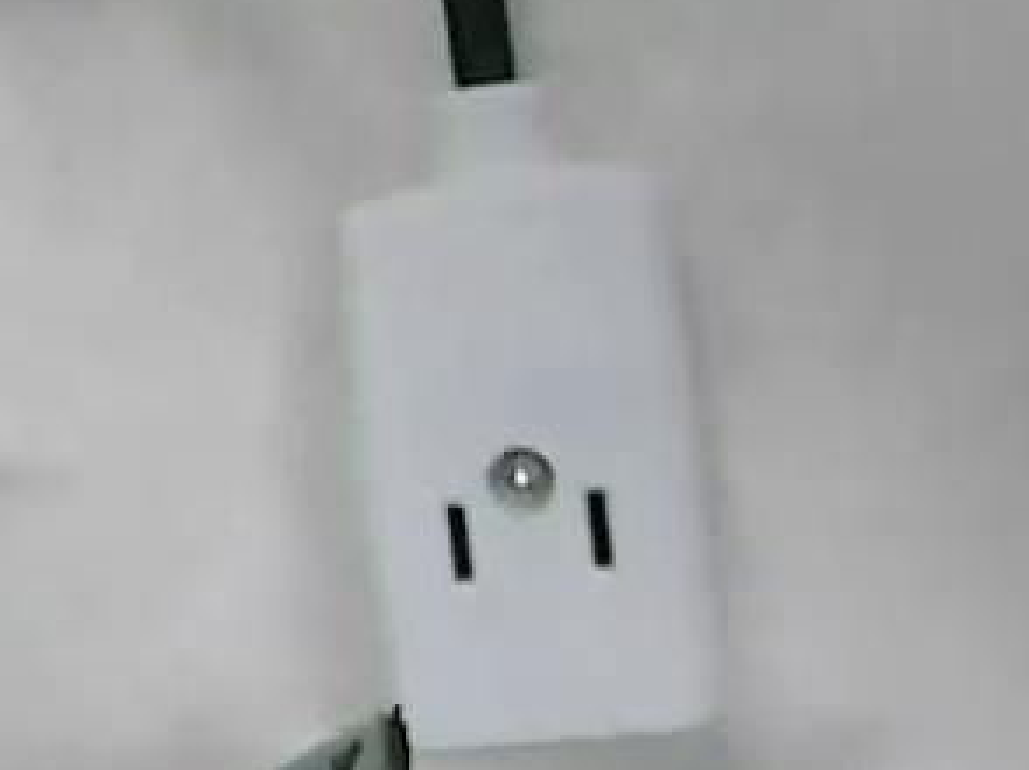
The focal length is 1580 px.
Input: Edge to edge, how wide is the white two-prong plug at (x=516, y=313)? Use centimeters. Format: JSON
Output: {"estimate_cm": 3.1}
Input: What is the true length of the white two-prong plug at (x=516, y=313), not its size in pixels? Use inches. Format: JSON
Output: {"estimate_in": 2.4}
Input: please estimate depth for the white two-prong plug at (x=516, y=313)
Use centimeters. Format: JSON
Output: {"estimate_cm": 14.5}
